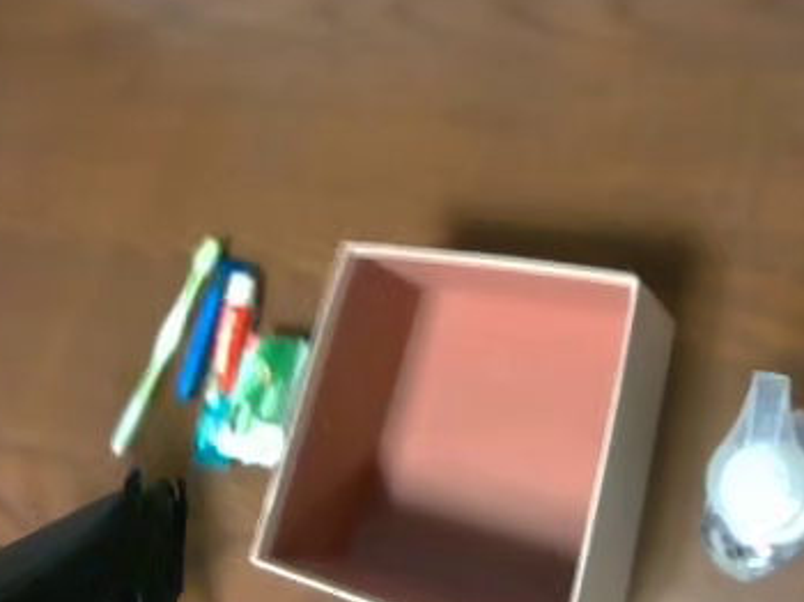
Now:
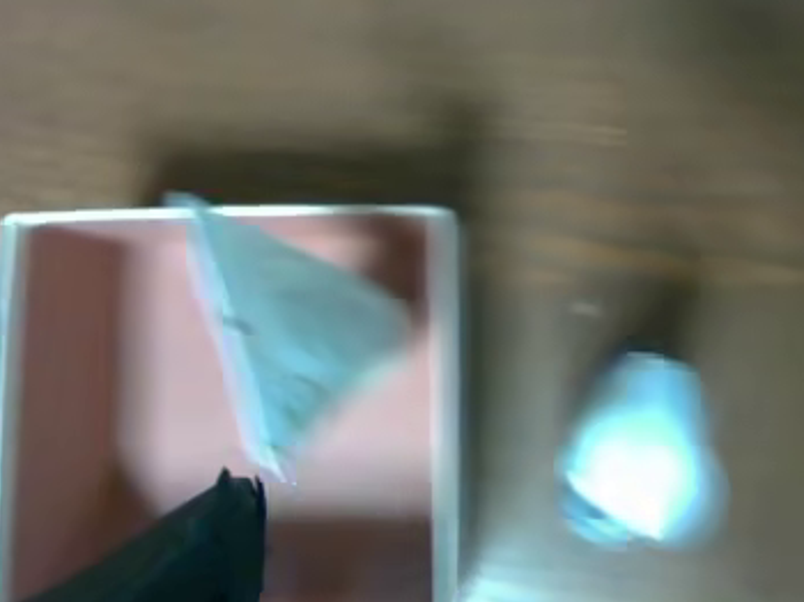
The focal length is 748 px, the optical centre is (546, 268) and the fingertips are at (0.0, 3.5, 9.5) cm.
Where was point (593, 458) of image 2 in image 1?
[730, 485]
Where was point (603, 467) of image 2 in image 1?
[735, 492]
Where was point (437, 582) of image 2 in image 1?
out of view
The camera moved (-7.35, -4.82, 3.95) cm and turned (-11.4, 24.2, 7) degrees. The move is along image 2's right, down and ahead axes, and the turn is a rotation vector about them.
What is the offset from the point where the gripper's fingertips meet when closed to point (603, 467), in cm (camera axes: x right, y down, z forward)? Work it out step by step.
Match in image 1: (735, 492)
Lens distortion: small
Without the rotation = (735, 492) rotated by (11.4, -24.2, -7) degrees = (428, 328)
Parallax in x = 428 - 603 = -175 px
Pixels from centre = 428 - 546 = -118 px
Depth = (focal length * move right - pixels from centre * move ahead) / parallax = (748 * (-7.35) - (-118) * 3.95) / (-175) = (-5497.8 - (-466.1)) / (-175) = -5031.7 / (-175) = 28.8 cm
Right of the camera = (x - centre x) * depth / focal length = (603 - 546) * 28.8 / 748 = 2.2 cm
Down from the camera = (y - centre y) * depth / focal length = (467 - 268) * 28.8 / 748 = 7.7 cm
Offset = (right, down, depth) - fingertips = (2.2, 7.7, 28.8) - (0.0, 3.5, 9.5) = (2.2, 4.2, 19.3) cm
If I closed now, would that point be between the fingertips? no
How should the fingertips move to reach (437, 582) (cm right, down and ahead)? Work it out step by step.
Match in image 1: out of view, so can't triangulate
Depth by eye ~ 31.1 cm
Right of the camera ~ -4.6 cm
Down from the camera ~ 13.2 cm
Offset = (right, down, depth) - fingertips = (-4.6, 13.2, 31.1) - (0.0, 3.5, 9.5) = (-4.6, 9.7, 21.6) cm
If I closed now, would that point be between the fingertips? no
